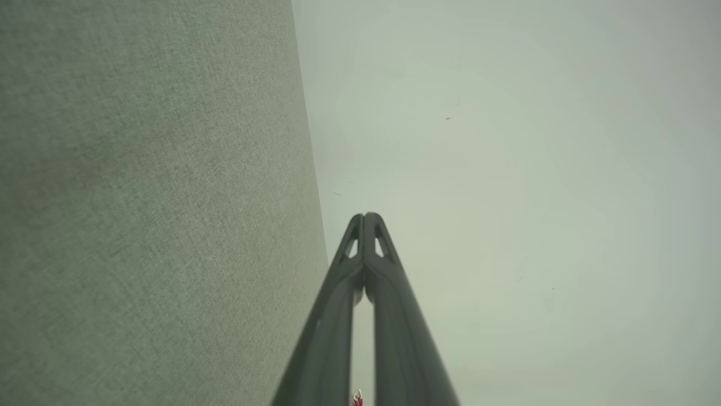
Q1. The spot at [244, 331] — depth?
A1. 24.3 centimeters

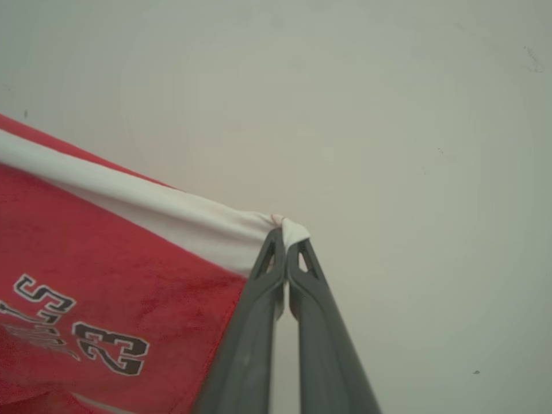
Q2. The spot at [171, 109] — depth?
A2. 31.3 centimeters

